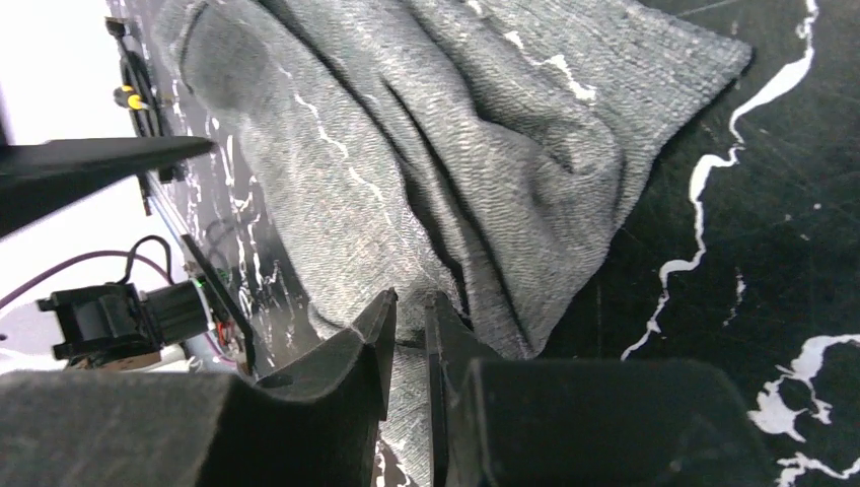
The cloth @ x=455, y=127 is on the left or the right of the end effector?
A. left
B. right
B
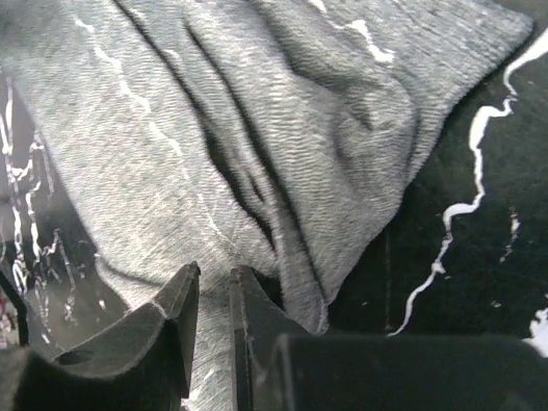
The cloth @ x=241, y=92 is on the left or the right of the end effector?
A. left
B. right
B
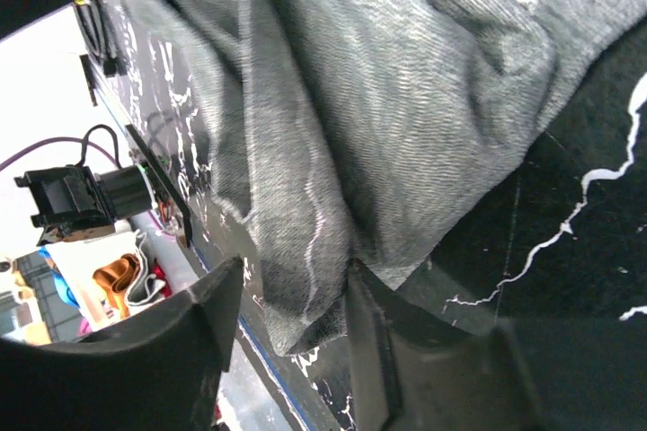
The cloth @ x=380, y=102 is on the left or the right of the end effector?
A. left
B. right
B
